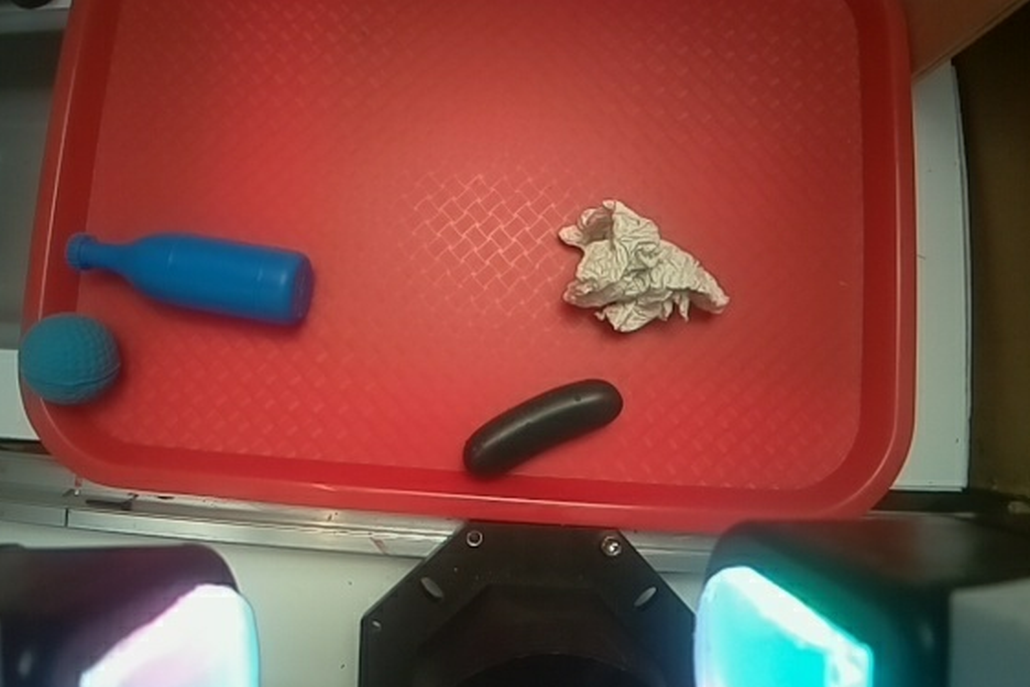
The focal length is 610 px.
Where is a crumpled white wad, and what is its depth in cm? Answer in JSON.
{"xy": [642, 268], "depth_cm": 26.6}
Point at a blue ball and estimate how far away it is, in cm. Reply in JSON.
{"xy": [70, 358], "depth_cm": 25.5}
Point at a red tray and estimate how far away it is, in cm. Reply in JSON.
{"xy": [451, 479], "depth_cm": 27.4}
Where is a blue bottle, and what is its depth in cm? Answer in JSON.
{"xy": [197, 275], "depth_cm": 25.6}
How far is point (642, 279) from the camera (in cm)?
26.6
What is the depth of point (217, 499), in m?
0.279
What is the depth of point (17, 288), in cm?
29.2
